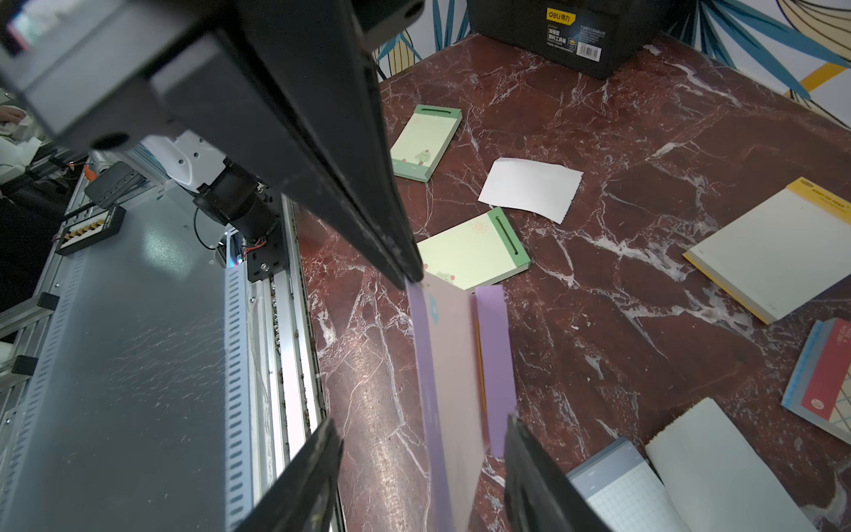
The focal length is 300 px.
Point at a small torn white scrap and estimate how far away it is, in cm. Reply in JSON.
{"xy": [536, 187], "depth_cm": 43.1}
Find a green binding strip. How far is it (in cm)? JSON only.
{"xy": [512, 244], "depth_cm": 38.7}
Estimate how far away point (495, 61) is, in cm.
59.5
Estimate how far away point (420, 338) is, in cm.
10.1
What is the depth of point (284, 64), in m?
0.064
